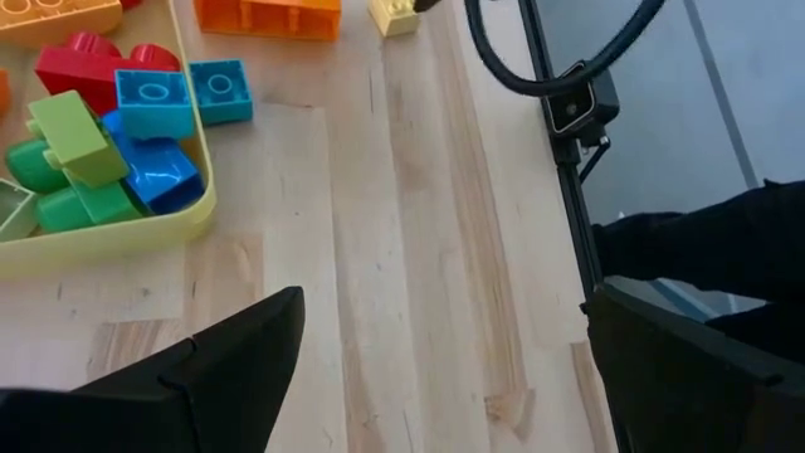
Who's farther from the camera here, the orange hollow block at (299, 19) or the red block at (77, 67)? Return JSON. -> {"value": "orange hollow block"}
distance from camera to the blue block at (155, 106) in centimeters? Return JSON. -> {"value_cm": 20.2}
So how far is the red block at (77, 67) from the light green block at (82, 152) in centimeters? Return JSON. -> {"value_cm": 7.4}
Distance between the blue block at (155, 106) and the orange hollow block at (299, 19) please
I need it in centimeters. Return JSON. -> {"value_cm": 13.3}
